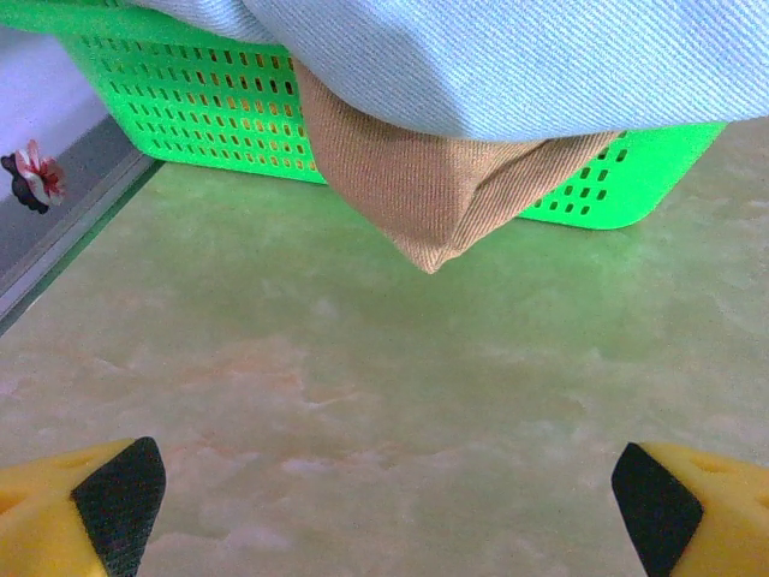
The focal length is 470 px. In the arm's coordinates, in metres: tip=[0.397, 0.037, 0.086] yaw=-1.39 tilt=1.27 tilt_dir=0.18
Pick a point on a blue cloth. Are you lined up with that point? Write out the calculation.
Blue cloth: at (505, 61)
Where the gripper would land if lowered vertically: (388, 542)
Error right in the image ≈ 0.028 m
Error up in the image ≈ 0.078 m
Image right, in the arm's axes = (cos(yaw), sin(yaw)) = (cos(-1.39), sin(-1.39)) = (0.180, -0.984)
Image up, in the arm's axes = (-sin(yaw), cos(yaw)) = (0.984, 0.180)
Move = error right × image right + error up × image up = 0.028 × (0.180, -0.984) + 0.078 × (0.984, 0.180) = (0.082, -0.014) m
Goal = tip + move = (0.397, 0.037) + (0.082, -0.014) = (0.479, 0.023) m
Distance to move = √(0.082² + (-0.014)²) = 0.083 m
Lined up (within 0.02 m)? 0.083 ≥ 0.02, so no
